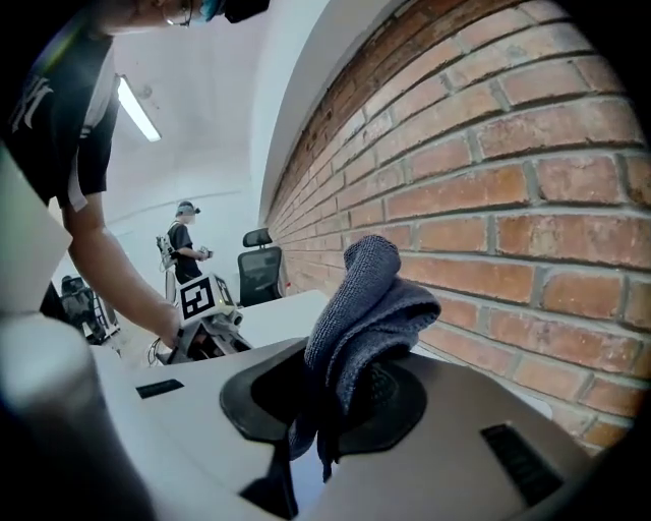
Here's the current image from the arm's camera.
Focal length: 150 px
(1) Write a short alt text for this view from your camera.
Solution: A gripper holds a bluish-grey cloth near a brick wall, with two people and an office chair in the white room beyond.
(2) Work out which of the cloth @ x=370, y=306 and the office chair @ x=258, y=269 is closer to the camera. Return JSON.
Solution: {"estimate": "cloth"}
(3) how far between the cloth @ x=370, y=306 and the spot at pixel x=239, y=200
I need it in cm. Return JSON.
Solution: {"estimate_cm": 291.7}
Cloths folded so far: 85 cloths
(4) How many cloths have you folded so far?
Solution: I have folded 85 cloths so far.
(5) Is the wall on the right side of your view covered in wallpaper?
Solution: No, the wall on the right is made of exposed brick.
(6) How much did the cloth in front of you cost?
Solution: I can't tell its price from here.
